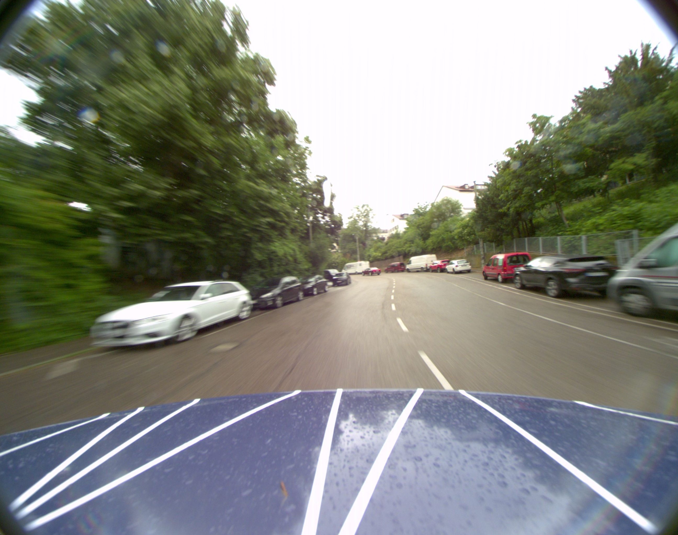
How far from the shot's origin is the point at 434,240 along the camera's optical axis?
44.4m

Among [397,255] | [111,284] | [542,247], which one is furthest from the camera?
[397,255]

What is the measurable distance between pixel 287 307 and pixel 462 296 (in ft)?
27.5

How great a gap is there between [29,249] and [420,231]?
4936cm

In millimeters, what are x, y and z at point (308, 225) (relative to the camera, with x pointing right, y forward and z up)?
(-4182, 31412, 5851)

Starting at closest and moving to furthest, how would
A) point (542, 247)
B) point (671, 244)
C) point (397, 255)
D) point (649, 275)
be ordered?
1. point (671, 244)
2. point (649, 275)
3. point (542, 247)
4. point (397, 255)

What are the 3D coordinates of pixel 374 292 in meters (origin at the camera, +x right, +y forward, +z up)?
(2.33, 16.27, -1.50)

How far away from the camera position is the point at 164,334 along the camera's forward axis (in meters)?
5.22

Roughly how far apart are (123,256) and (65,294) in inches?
250

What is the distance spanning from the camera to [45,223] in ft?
22.7

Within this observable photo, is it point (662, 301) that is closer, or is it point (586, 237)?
point (662, 301)

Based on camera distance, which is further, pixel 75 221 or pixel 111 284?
pixel 111 284

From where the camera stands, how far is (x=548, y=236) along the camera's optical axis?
17.3 meters

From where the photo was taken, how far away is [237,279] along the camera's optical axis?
723 inches

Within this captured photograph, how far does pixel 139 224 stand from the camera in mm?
8673

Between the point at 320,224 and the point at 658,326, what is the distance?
27185mm

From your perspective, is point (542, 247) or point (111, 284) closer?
point (111, 284)

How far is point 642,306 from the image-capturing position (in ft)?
19.2

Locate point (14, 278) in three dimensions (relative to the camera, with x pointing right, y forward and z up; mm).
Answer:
(-7943, 5799, -196)

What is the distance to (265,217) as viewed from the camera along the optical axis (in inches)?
462

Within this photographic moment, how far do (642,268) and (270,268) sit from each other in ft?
60.7

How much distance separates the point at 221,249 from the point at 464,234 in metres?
28.5

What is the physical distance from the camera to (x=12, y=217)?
18.9 feet
